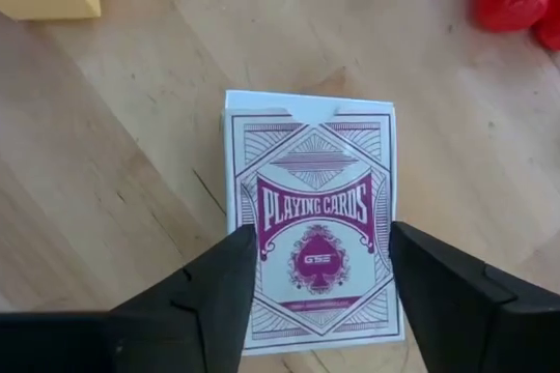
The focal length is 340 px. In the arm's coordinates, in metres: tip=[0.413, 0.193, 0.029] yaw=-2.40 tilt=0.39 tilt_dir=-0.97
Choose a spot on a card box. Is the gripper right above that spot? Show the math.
Card box: at (313, 232)
Spot straight below the gripper: (323, 234)
Offset right in the image ≈ -0.004 m
Offset up in the image ≈ 0.001 m
Image right, in the arm's axes = (cos(yaw), sin(yaw)) = (cos(-2.40), sin(-2.40)) = (-0.737, -0.675)
Image up, in the arm's axes = (-sin(yaw), cos(yaw)) = (0.675, -0.737)
Move = offset right × image right + offset up × image up = -0.004 × (-0.737, -0.675) + 0.001 × (0.675, -0.737) = (0.004, 0.002) m
New position = tip + move = (0.413, 0.193) + (0.004, 0.002) = (0.417, 0.195) m
Distance to move = √(0.004² + 0.002²) = 0.004 m
Lined up (within 0.02 m)? 0.004 < 0.02, so yes
